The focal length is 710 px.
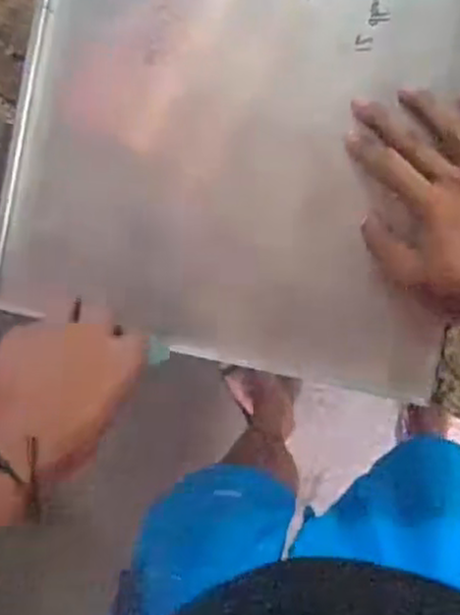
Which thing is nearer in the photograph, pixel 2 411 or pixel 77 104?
pixel 2 411

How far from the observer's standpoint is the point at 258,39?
522mm

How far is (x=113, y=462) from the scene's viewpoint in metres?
1.476

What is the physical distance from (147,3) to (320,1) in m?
0.134

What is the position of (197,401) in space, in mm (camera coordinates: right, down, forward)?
(-59, 170, 1318)

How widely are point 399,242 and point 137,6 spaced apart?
0.272 meters

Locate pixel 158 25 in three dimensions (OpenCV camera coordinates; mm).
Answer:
(-55, -218, 535)

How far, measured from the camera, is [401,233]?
0.481m

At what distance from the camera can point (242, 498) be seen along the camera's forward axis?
0.708m

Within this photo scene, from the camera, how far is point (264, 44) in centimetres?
52.1

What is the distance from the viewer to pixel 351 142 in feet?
1.651

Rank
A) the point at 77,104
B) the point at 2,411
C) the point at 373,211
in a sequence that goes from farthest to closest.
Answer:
the point at 77,104 → the point at 373,211 → the point at 2,411

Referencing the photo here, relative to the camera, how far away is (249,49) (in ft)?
1.720

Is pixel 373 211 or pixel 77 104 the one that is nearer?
pixel 373 211

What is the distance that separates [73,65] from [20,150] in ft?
0.260

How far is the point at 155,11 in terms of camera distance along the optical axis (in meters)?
0.535

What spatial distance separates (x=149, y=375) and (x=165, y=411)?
0.255ft

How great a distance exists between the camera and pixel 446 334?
1.686 feet

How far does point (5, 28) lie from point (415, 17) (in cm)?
32.6

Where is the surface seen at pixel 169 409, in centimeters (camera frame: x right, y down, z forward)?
(-11.2, 18.8, 134.8)

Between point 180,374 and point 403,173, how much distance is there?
2.940ft

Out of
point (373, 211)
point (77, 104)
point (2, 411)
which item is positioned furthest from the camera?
point (77, 104)
